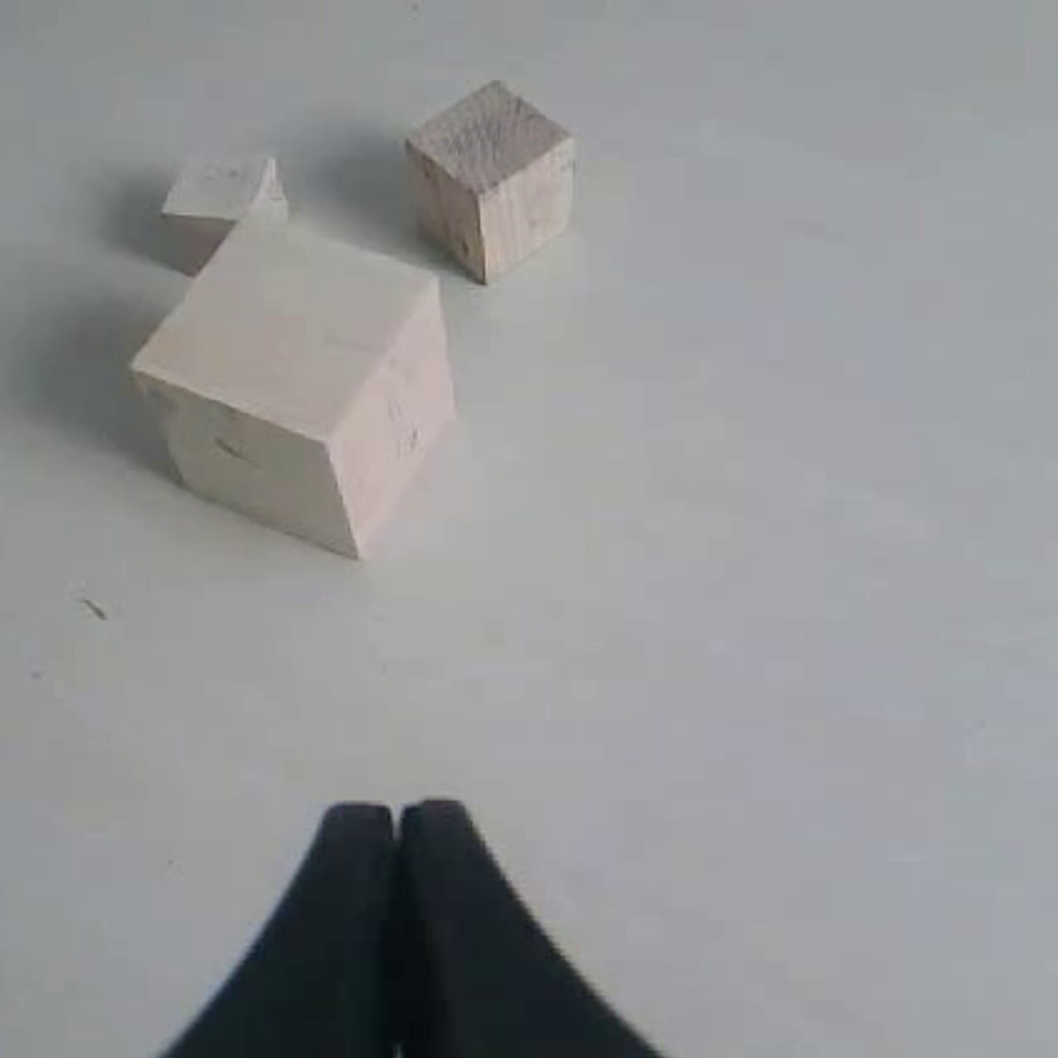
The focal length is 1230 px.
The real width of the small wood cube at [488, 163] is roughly 7.7 cm.
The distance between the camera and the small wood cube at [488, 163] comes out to 49.2 cm.
